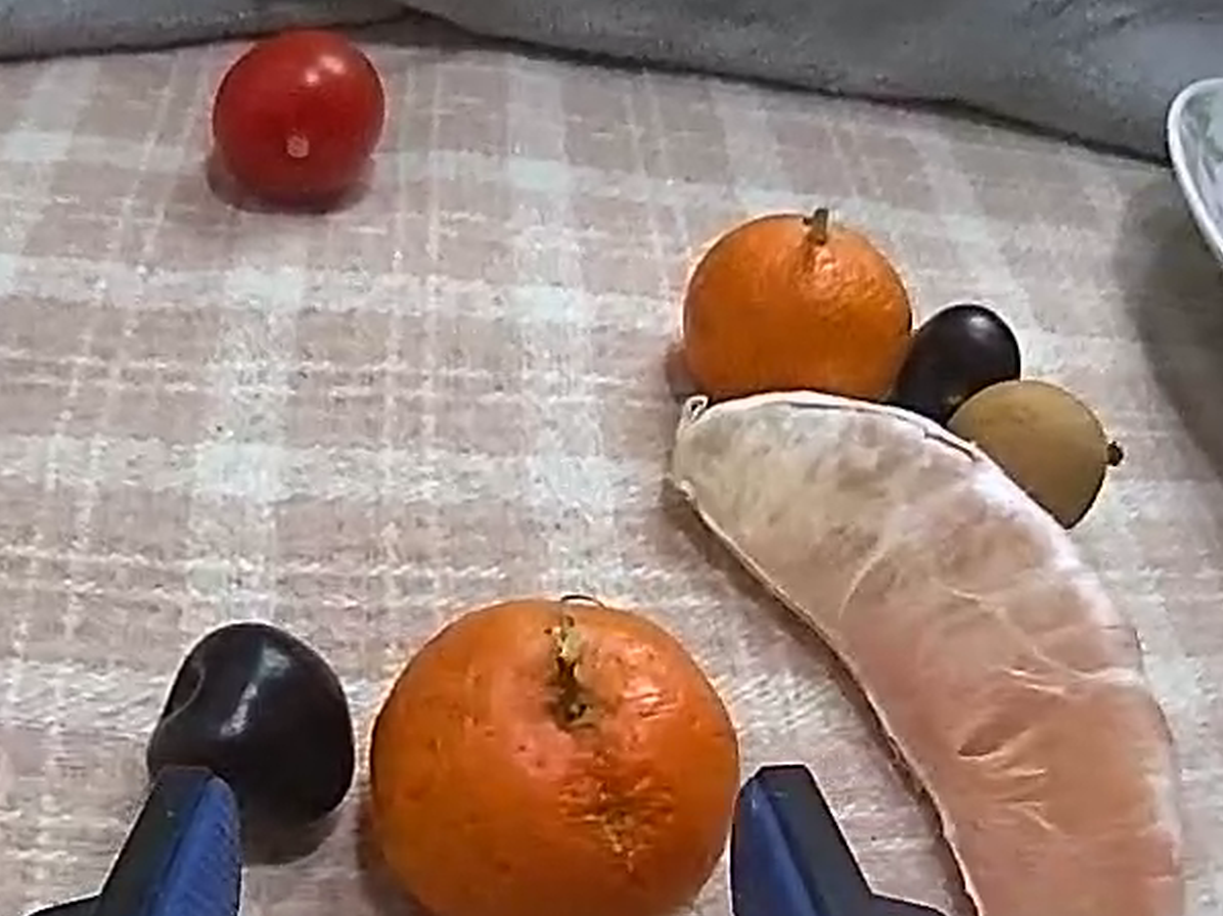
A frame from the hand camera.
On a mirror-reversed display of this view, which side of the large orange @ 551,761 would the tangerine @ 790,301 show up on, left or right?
left

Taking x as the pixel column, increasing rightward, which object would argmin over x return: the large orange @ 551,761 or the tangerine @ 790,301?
the large orange

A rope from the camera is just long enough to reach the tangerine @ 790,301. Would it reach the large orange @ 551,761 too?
yes

